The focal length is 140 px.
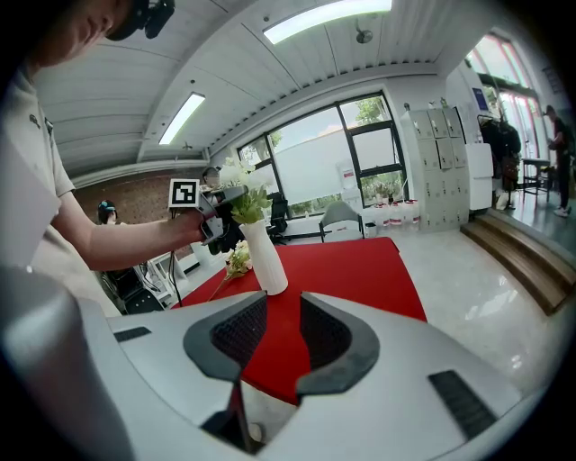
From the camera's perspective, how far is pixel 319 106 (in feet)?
6.943

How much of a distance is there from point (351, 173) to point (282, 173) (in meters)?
1.624

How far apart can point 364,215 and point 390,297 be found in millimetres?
2180

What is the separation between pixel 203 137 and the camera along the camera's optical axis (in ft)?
8.252

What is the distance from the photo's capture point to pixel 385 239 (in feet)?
1.692

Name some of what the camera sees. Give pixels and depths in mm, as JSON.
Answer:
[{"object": "vase", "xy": [263, 261], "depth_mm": 384}]

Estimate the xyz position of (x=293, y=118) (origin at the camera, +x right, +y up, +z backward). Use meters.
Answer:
(0.134, 2.317, -2.434)

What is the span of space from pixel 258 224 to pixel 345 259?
0.339 meters

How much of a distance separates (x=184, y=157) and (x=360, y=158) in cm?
423.2

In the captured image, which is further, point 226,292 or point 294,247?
point 294,247

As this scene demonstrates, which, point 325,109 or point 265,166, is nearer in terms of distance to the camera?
point 325,109

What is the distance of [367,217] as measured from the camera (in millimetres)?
2113

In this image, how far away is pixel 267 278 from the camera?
1.285 feet

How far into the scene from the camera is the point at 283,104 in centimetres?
208.1

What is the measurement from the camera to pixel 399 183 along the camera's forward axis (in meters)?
2.163

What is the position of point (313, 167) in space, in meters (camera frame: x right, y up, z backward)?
(0.554, 1.268, -2.728)

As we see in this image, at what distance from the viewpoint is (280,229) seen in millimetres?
2770
